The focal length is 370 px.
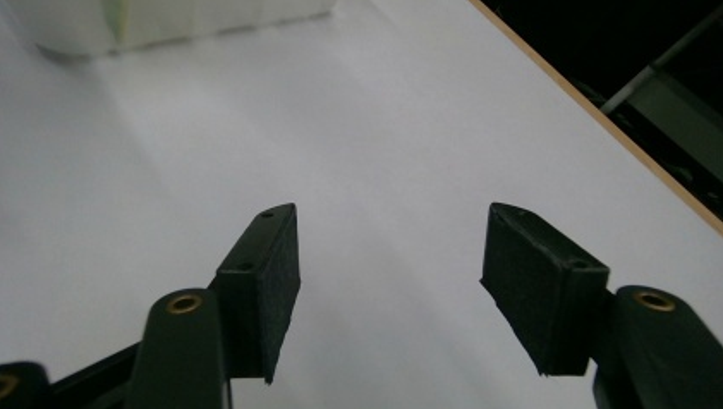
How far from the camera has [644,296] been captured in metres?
0.067

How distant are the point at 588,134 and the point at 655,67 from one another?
129.5 cm

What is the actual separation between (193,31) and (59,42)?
7.2 centimetres

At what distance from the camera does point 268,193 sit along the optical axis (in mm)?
206

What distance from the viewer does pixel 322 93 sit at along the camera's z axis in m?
0.262

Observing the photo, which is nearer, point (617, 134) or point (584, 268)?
point (584, 268)

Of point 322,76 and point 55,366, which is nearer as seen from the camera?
point 55,366

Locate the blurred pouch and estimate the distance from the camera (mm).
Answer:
[169,19], 220 mm

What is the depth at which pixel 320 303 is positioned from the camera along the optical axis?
183 millimetres

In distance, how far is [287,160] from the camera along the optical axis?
222 millimetres

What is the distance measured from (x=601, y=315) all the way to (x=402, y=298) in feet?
0.442

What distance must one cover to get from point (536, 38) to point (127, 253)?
2033 millimetres

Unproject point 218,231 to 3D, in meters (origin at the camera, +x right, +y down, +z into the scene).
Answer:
(-0.071, 0.013, 0.185)

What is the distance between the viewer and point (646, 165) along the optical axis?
0.391 m

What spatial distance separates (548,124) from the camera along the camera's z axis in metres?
0.346

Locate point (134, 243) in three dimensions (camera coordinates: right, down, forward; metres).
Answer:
(-0.103, 0.018, 0.168)

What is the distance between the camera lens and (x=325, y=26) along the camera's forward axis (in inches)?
12.09

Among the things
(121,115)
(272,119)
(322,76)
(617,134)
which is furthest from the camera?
(617,134)
